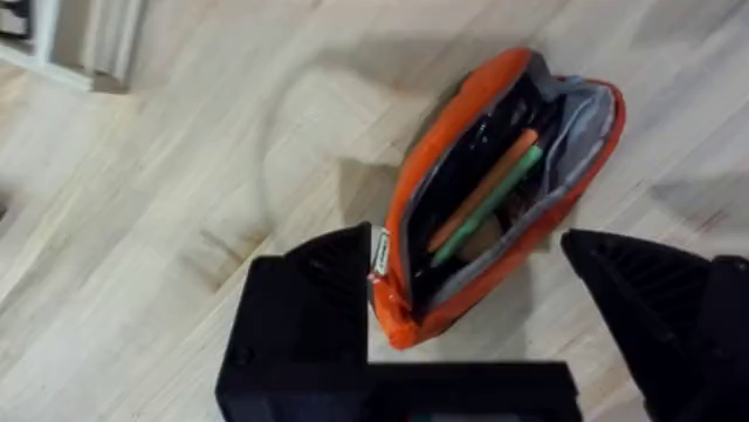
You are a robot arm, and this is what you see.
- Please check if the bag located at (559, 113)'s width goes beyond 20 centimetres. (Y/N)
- N
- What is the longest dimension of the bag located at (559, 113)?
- 22.0 centimetres
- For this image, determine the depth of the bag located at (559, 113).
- 29.8 centimetres
